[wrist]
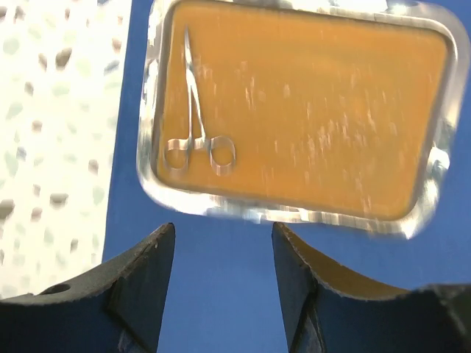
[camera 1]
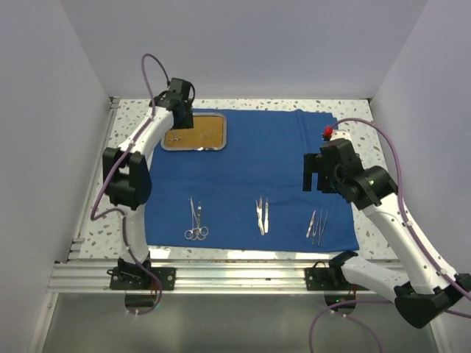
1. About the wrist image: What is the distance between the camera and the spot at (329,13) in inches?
8.9
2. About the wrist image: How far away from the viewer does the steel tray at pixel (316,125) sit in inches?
9.6
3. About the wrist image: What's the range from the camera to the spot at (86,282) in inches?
3.0
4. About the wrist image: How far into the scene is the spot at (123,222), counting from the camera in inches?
10.8
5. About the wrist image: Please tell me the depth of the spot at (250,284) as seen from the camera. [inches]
10.7
